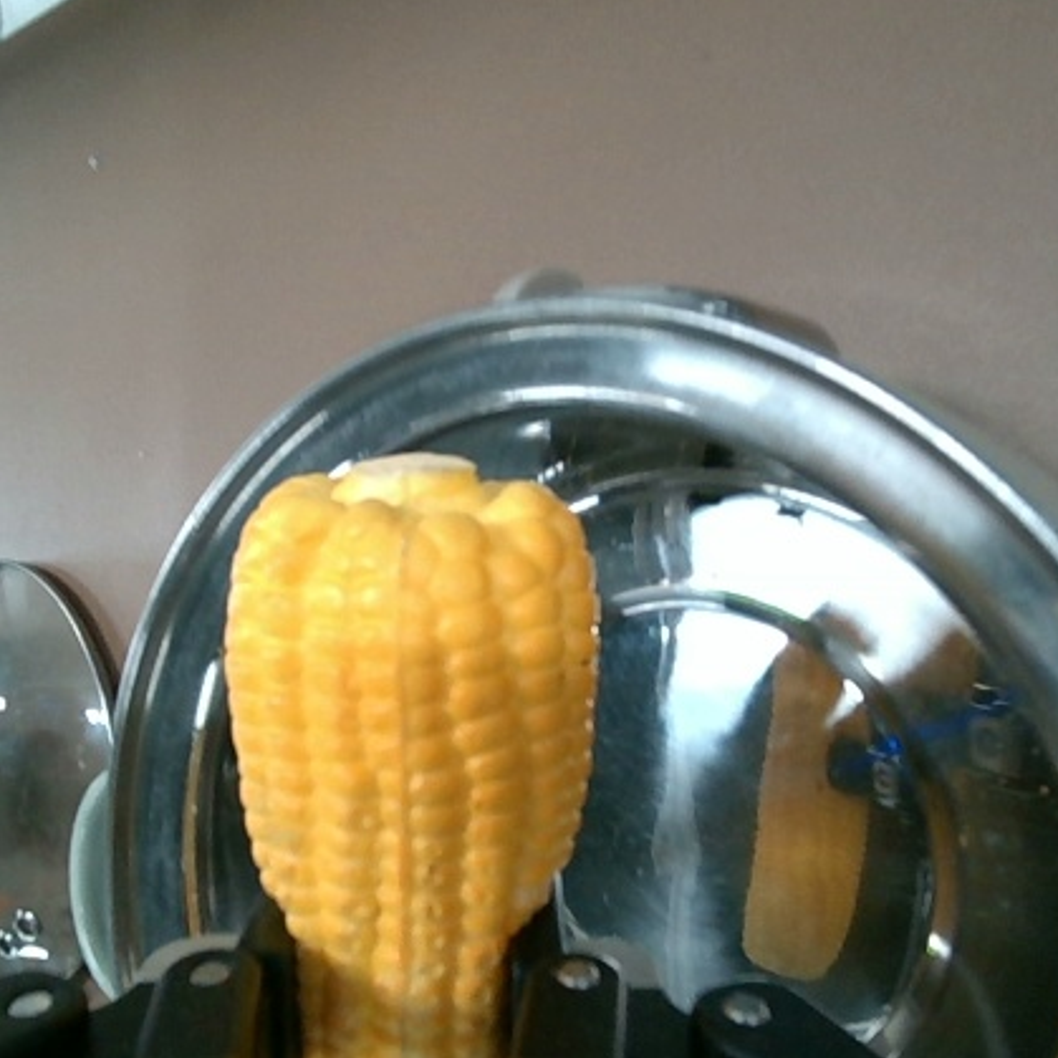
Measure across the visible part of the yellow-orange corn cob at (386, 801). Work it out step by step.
True span: about 4.3 cm
Endpoints: (243, 801), (582, 801)
Span in the image = 582 - 243 = 339 px
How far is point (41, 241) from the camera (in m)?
0.536
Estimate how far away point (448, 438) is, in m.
0.206
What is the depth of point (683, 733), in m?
0.283
